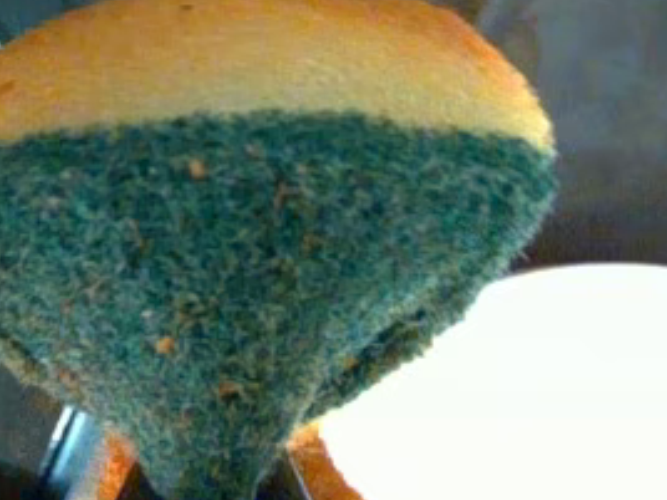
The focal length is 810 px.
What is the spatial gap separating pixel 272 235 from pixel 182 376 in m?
0.02

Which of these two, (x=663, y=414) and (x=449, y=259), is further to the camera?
(x=663, y=414)

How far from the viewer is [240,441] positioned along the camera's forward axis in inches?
2.97

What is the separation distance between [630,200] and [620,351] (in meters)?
0.04

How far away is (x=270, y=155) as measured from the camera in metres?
0.07

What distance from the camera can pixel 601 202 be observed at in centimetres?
23.7

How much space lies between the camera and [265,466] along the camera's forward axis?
78mm

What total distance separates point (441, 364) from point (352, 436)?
3.5cm

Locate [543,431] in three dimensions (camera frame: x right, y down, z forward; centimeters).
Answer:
(6.2, 5.4, 25.8)

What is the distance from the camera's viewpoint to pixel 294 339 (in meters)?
0.07

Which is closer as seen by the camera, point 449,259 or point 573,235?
point 449,259

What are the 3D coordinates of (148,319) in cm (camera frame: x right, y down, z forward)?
(-1.6, 0.6, 7.0)

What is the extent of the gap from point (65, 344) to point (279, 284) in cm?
2.0

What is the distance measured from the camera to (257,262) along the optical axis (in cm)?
6.9

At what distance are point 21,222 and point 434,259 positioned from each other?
0.122ft

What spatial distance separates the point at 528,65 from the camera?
22.1 cm

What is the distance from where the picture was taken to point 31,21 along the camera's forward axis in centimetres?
20.4

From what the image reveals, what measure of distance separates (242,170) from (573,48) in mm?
177

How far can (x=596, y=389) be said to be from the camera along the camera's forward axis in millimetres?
253

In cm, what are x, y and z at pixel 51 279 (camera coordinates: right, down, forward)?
(-2.5, 0.3, 6.9)
